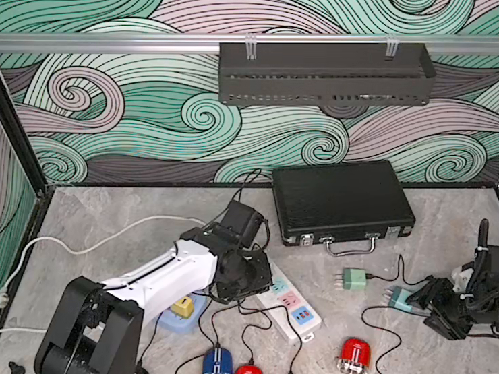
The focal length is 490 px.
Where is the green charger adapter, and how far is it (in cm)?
(350, 278), 103.3 cm
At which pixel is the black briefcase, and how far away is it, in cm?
(370, 195), 116.1 cm
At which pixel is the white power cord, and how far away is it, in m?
(0, 299), 1.054 m
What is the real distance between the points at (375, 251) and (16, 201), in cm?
84.9
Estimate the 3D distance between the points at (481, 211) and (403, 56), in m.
0.451
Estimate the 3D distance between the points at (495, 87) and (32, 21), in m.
0.974
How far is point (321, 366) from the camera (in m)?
0.929
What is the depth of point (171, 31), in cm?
97.1
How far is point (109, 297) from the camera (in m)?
0.542
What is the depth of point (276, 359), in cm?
94.0
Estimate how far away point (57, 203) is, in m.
1.207
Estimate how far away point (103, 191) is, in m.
1.232
